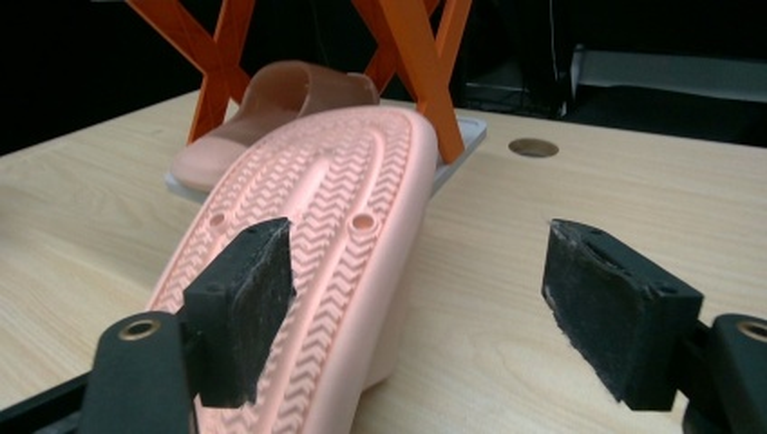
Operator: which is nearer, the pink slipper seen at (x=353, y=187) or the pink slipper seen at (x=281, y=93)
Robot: The pink slipper seen at (x=353, y=187)
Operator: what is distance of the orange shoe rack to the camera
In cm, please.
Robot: 24.3 cm
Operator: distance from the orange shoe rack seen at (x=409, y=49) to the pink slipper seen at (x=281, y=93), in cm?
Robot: 20.5 cm
